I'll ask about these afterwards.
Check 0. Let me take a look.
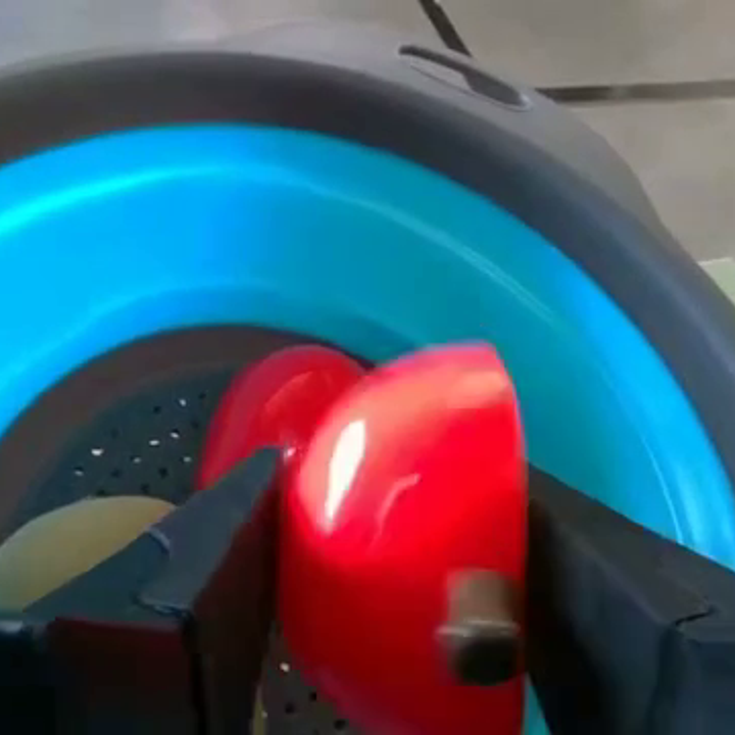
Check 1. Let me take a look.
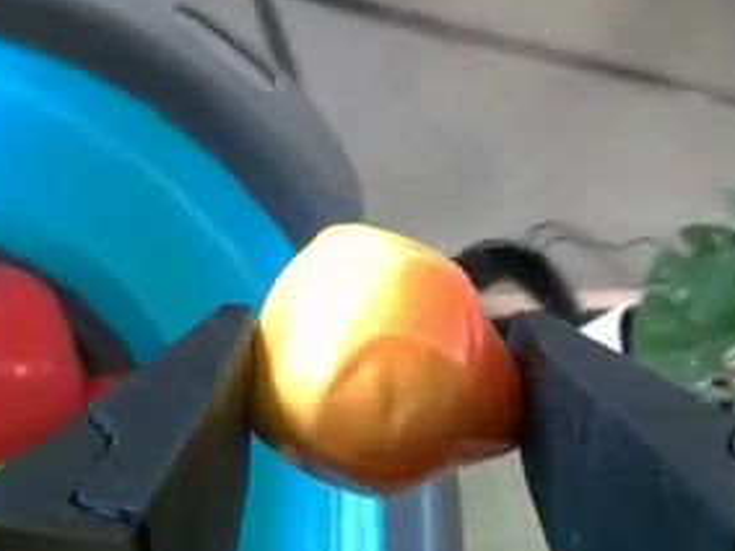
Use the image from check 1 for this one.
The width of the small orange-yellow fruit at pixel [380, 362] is 0.029m.
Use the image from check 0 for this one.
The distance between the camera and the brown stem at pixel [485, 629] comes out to 0.074m.
